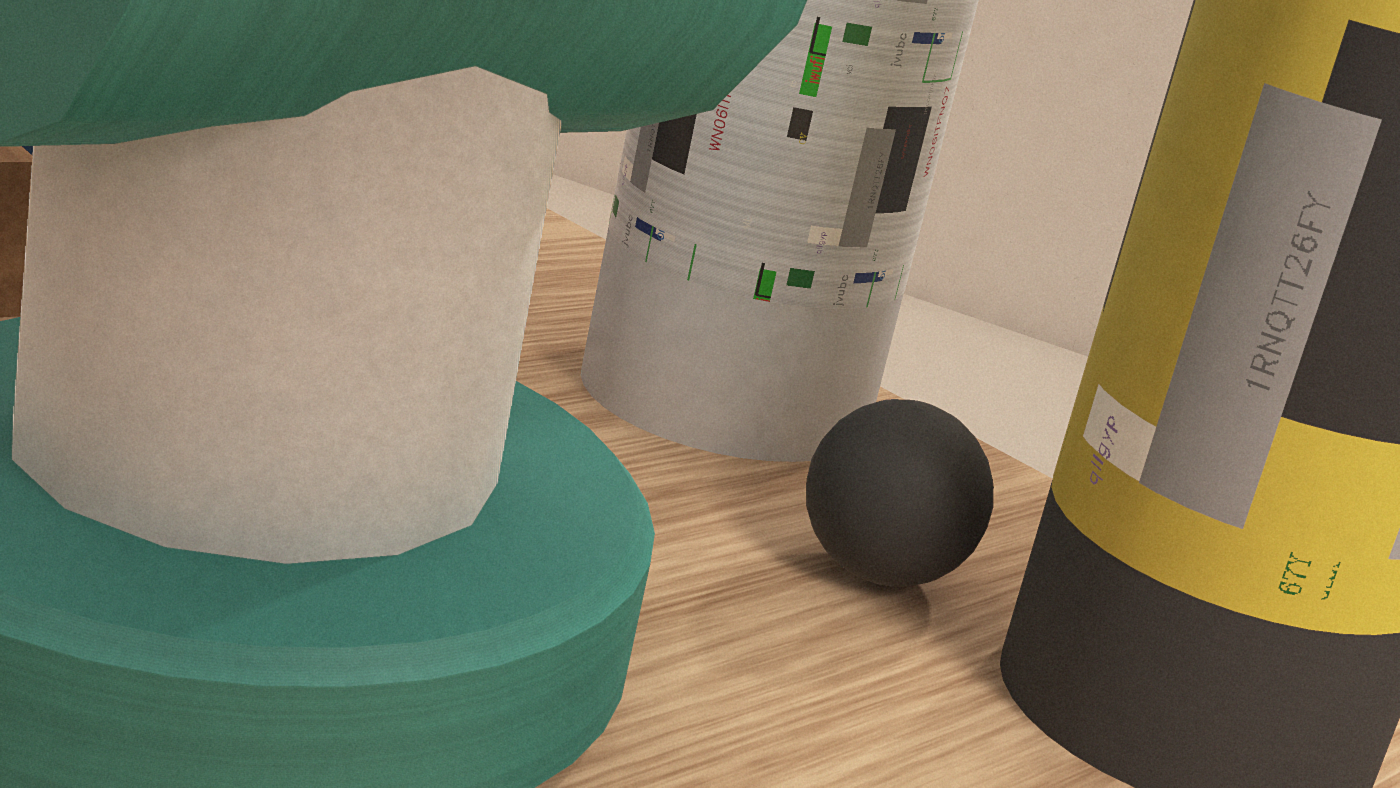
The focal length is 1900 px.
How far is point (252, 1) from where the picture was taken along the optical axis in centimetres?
23.6

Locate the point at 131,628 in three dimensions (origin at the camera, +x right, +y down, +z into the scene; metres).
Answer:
(-0.080, 0.033, 0.266)

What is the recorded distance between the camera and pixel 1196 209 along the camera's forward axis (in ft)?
1.070

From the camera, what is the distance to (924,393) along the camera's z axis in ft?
10.101

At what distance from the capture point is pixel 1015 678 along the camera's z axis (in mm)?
372

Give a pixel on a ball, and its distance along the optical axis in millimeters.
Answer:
(899,492), 384 millimeters

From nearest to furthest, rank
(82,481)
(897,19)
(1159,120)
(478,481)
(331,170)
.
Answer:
(331,170)
(82,481)
(478,481)
(1159,120)
(897,19)

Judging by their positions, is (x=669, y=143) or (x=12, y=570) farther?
(x=669, y=143)

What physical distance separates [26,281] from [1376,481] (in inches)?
8.79

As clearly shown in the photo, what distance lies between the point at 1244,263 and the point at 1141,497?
0.154 ft

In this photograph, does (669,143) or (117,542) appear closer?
(117,542)

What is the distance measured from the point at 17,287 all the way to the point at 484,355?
0.191 metres

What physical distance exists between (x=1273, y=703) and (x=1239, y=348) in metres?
0.066

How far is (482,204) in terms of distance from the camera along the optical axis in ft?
0.939

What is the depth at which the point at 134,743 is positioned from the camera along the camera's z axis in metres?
0.268

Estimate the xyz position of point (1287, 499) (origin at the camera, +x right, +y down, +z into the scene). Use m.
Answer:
(0.101, 0.018, 0.325)

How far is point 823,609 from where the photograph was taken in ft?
1.284

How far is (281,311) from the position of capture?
0.906 ft
